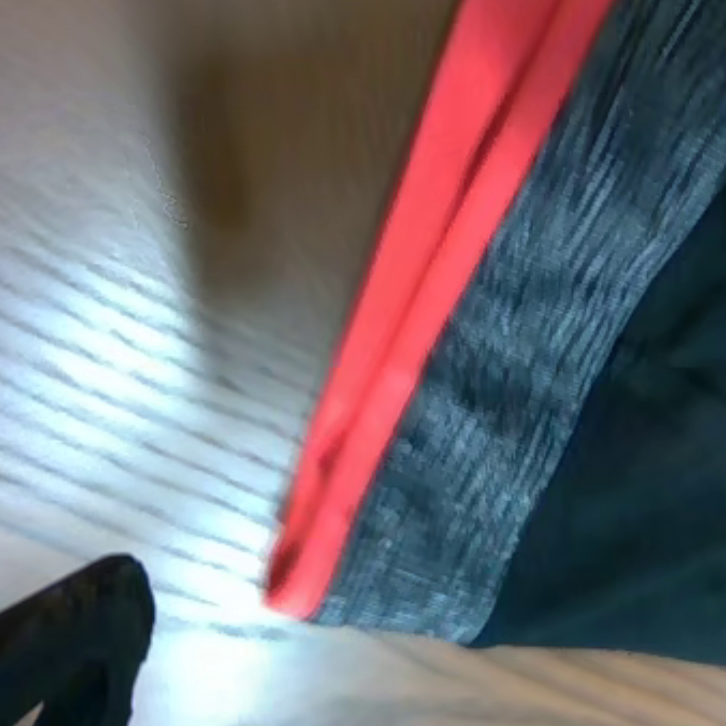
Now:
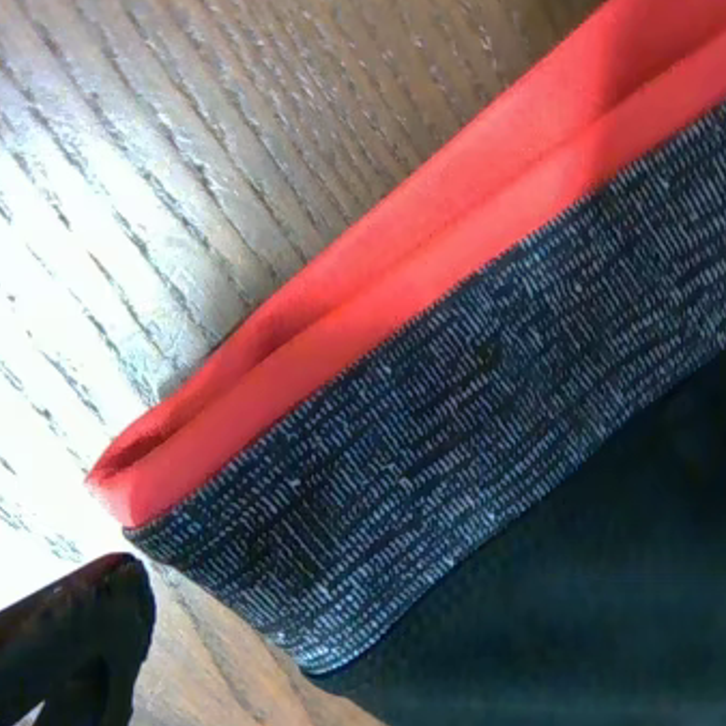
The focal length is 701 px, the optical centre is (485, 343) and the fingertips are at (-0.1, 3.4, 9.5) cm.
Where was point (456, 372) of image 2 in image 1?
[453, 424]
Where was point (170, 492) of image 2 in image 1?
[318, 588]
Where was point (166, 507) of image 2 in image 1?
[320, 598]
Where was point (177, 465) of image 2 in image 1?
[313, 570]
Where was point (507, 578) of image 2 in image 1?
[563, 533]
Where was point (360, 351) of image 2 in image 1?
[383, 447]
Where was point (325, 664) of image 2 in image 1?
[470, 636]
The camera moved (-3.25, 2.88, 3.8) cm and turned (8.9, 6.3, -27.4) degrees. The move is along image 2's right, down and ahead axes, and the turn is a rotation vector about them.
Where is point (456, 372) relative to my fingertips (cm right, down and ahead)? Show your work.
In image 1: (453, 424)
Lens distortion: small
With the camera's turn undone = (453, 424) rotated by (-8.9, -6.3, 27.4) degrees = (314, 491)
Shift in x = 314 - 456 = -142 px
Pixels from centre = 314 - 485 = -171 px
Depth = (focal length · move right - pixels from centre · move ahead) / shift = (701 · (-3.25) - (-171) · 3.8) / (-142) = (-2278.25 - (-649.8)) / (-142) = -1628.45 / (-142) = 11.5 cm
Right of the camera = (x - centre x) · depth / focal length = (456 - 485) · 11.5 / 701 = -0.5 cm
Down from the camera = (y - centre y) · depth / focal length = (372 - 343) · 11.5 / 701 = 0.5 cm
Offset = (right, down, depth) - fingertips = (-0.5, 0.5, 11.5) - (-0.1, 3.4, 9.5) = (-0.4, -2.9, 2.0) cm
Between the fingers? no
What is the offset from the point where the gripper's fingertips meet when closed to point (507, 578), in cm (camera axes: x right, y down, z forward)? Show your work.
In image 1: (563, 533)
Lens distortion: small
With the camera's turn undone = (563, 533) rotated by (-8.9, -6.3, 27.4) degrees = (362, 650)
Shift in x = 362 - 507 = -145 px
Pixels from centre = 362 - 485 = -123 px
Depth = (focal length · move right - pixels from centre · move ahead) / shift = (701 · (-3.25) - (-123) · 3.8) / (-145) = (-2278.25 - (-467.4)) / (-145) = -1810.85 / (-145) = 12.5 cm
Right of the camera = (x - centre x) · depth / focal length = (507 - 485) · 12.5 / 701 = 0.4 cm
Down from the camera = (y - centre y) · depth / focal length = (578 - 343) · 12.5 / 701 = 4.2 cm
Offset = (right, down, depth) - fingertips = (0.4, 4.2, 12.5) - (-0.1, 3.4, 9.5) = (0.5, 0.8, 3.0) cm
Between the fingers? no
